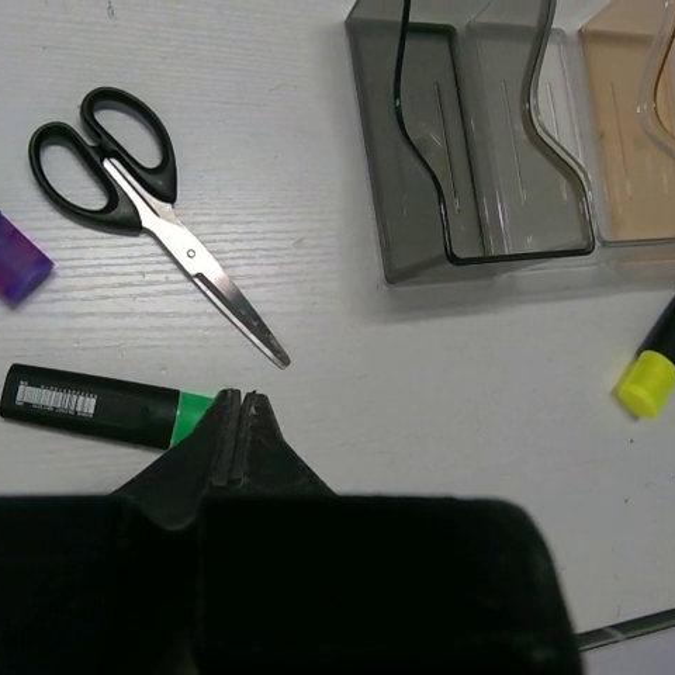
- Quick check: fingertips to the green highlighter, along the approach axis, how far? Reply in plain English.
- Estimated 46 mm.
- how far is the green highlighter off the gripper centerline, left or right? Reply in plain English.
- About 65 mm to the left.
